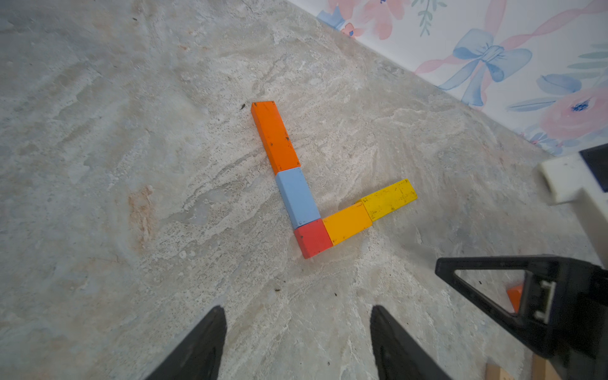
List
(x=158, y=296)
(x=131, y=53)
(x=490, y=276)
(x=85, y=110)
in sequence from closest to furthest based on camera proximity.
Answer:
1. (x=158, y=296)
2. (x=85, y=110)
3. (x=131, y=53)
4. (x=490, y=276)

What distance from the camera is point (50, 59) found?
207mm

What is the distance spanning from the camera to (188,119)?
23.3cm

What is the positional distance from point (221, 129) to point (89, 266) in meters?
0.16

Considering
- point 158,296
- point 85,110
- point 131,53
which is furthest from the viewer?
point 131,53

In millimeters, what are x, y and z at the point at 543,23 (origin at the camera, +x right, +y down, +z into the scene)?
(416, -273, 363)

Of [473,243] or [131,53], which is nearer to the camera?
[131,53]

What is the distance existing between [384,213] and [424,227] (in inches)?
3.11

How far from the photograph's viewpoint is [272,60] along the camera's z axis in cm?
30.9

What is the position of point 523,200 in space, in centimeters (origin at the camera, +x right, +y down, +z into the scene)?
(43.0, 1.3, 40.7)

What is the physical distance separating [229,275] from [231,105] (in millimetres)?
181

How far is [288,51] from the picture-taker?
1.077 ft

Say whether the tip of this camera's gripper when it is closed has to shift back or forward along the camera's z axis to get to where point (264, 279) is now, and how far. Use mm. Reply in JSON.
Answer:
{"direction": "forward", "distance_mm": 107}

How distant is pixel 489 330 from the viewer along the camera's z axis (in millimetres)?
271

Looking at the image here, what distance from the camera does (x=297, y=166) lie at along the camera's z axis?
0.24m

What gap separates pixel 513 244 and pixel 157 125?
1.757ft

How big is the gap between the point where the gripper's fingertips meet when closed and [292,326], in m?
0.12

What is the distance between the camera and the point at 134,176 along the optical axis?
0.641 ft

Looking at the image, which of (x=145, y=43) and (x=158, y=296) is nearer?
(x=158, y=296)

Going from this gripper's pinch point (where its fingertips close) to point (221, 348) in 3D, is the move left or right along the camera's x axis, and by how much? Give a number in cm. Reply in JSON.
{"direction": "left", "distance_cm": 3.3}

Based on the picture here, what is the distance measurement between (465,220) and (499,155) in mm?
215

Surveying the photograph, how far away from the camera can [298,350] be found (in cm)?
19.1

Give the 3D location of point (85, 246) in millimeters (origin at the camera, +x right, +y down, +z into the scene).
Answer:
(-169, 39, 167)

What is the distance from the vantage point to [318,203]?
25.2 centimetres

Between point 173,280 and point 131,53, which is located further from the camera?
point 131,53

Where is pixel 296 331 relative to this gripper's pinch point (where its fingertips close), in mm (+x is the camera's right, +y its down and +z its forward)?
(-3, 69, 101)

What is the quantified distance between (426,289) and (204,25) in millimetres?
432
